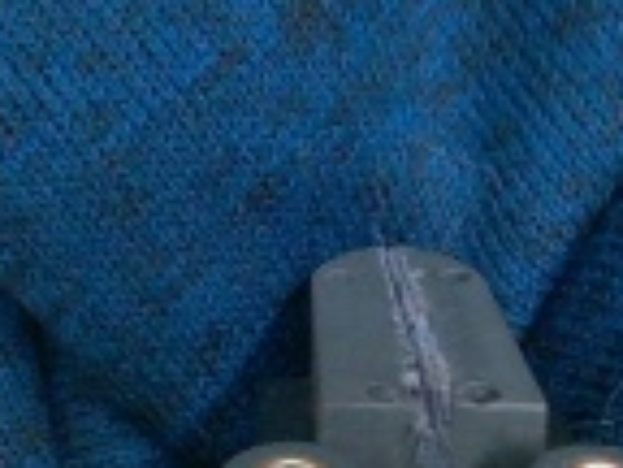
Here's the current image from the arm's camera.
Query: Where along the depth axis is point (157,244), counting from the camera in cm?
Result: 10.6 centimetres
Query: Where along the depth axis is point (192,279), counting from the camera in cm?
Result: 10.9 centimetres
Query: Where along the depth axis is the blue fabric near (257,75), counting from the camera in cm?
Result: 11.2 centimetres
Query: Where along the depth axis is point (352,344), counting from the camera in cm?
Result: 9.1 centimetres
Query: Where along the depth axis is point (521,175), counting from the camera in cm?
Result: 12.4 centimetres
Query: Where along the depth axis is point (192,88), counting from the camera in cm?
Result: 10.7 centimetres
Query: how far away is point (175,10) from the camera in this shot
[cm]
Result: 10.5 centimetres
